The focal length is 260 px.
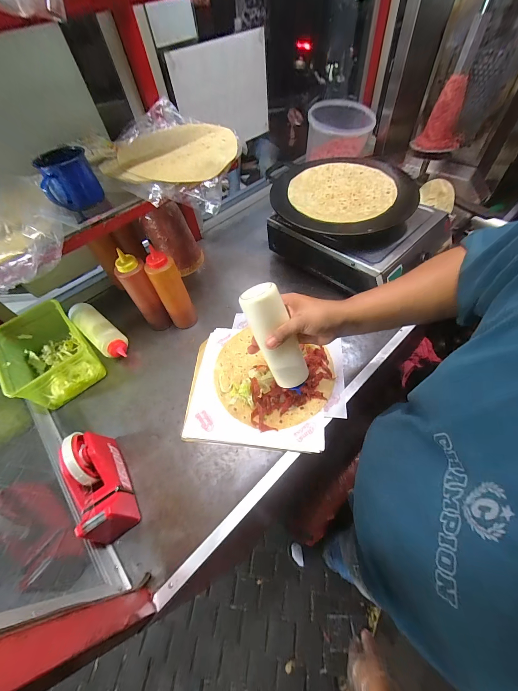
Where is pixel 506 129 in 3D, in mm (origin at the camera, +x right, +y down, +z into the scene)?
(703, -612, 753)

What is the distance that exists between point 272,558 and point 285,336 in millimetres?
1241

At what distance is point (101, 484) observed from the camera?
1.377ft

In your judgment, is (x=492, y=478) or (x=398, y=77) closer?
(x=492, y=478)

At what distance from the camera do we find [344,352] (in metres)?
0.570

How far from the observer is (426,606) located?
0.771ft

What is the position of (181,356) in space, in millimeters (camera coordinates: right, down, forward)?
(-179, 26, 613)

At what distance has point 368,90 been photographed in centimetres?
127.0

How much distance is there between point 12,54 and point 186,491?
84.5cm

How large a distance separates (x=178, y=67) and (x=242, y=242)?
0.419 metres

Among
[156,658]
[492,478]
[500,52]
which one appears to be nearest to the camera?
[492,478]

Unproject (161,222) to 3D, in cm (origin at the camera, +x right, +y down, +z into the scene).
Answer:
(-24.4, -30.6, 65.9)

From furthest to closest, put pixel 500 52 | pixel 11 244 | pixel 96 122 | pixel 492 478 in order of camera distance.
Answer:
1. pixel 500 52
2. pixel 96 122
3. pixel 11 244
4. pixel 492 478

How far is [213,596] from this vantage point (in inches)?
45.17

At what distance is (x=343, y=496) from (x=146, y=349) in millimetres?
733

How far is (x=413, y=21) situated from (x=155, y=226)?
1.010m

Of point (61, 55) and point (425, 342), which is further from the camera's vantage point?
point (425, 342)

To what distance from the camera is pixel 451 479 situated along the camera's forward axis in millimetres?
242

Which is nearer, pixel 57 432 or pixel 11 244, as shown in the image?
pixel 11 244

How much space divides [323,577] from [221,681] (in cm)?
53.3

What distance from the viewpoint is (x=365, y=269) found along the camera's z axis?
1.832 feet

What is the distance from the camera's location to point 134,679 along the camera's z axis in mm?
1031

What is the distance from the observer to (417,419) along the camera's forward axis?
0.312m
